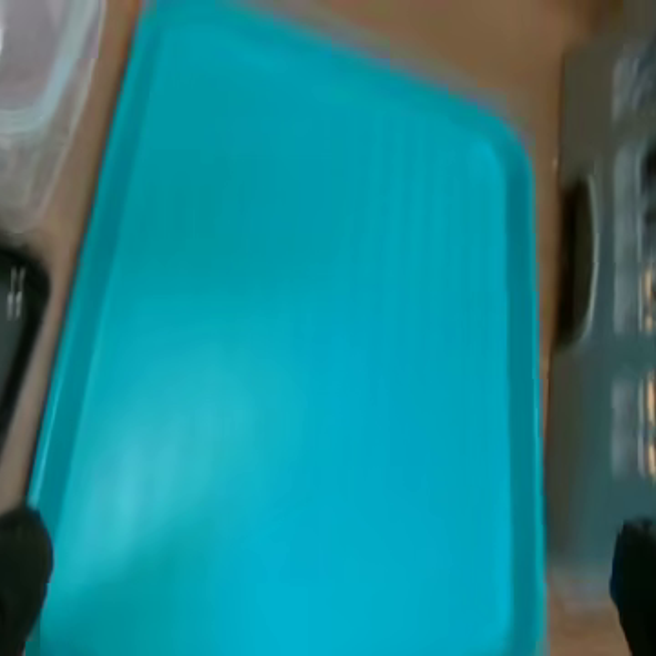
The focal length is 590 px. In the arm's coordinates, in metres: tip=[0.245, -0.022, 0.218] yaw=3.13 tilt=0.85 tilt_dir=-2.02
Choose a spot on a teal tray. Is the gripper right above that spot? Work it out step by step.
Teal tray: pixel (285, 498)
Where the gripper would land: (127, 516)
Error right in the image: about 0.083 m
Error up in the image: about 0.010 m
Image right, in the arm's axes = (cos(yaw), sin(yaw)) = (cos(3.13), sin(3.13)) = (-1.000, 0.012)
Image up, in the arm's axes = (-sin(yaw), cos(yaw)) = (-0.012, -1.000)
Move = error right * image right + error up * image up = 0.083 * (-1.000, 0.012) + 0.010 * (-0.012, -1.000) = (-0.083, -0.009) m
Target = tip + move = (0.245, -0.022) + (-0.083, -0.009) = (0.162, -0.031) m
Distance to move = sqrt((-0.083)^2 + (-0.009)^2) = 0.083 m
Lined up (within 0.02 m)? 0.083 >= 0.02, so no
